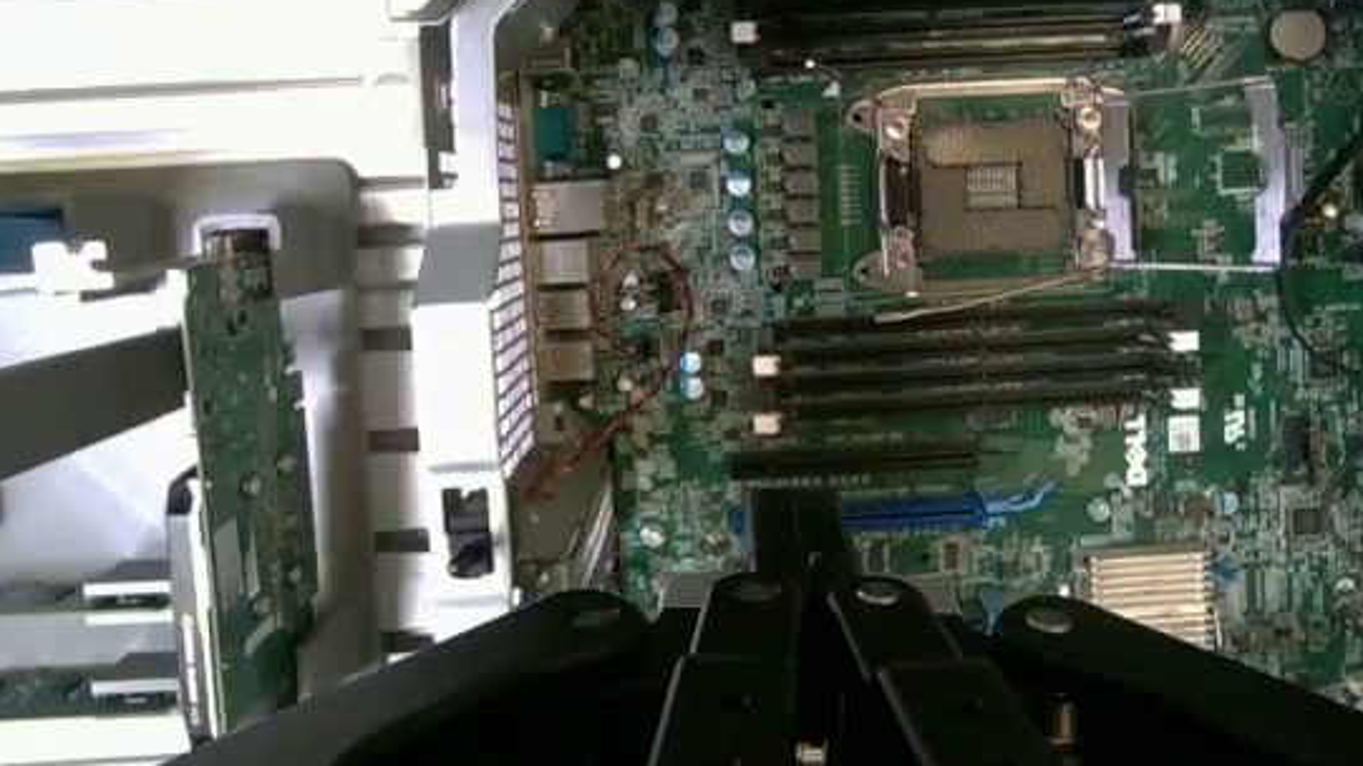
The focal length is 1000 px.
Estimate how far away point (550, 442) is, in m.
0.340
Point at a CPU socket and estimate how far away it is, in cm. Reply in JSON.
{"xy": [998, 172], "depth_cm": 35.9}
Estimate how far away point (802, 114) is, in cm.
35.7
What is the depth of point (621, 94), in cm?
35.9
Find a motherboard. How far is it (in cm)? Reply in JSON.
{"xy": [908, 217], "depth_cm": 35.8}
